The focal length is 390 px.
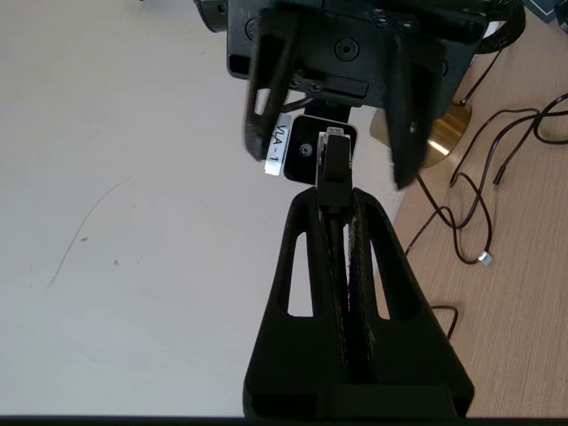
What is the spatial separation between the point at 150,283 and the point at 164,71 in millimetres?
330

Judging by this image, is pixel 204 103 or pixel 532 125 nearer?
pixel 532 125

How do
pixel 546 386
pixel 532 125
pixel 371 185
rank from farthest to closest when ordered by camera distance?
pixel 371 185, pixel 532 125, pixel 546 386

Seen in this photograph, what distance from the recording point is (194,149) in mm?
588

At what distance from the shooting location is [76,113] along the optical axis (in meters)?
0.566

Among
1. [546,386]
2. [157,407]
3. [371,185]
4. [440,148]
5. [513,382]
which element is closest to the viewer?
[546,386]

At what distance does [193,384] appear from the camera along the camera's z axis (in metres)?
0.507

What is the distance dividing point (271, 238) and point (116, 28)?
1.350 ft

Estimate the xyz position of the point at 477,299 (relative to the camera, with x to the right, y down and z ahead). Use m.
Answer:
(0.199, 0.089, 0.381)

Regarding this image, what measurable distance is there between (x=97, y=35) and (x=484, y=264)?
2.078ft

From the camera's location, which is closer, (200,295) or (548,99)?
(548,99)

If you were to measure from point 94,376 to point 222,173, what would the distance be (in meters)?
0.319

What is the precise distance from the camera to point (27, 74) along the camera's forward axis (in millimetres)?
562

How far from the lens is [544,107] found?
0.427m

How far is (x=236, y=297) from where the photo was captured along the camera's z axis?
0.548m

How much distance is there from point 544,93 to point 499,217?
6.51 inches

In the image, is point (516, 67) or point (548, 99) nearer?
point (548, 99)

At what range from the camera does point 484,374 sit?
12.92 inches

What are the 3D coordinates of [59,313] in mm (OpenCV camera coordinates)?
(-286, 128, 497)

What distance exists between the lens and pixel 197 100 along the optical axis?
2.002ft

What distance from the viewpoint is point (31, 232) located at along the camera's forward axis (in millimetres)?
513

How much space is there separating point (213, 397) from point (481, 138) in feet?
1.666

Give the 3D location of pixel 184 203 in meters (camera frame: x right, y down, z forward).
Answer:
(-0.144, -0.014, 0.565)
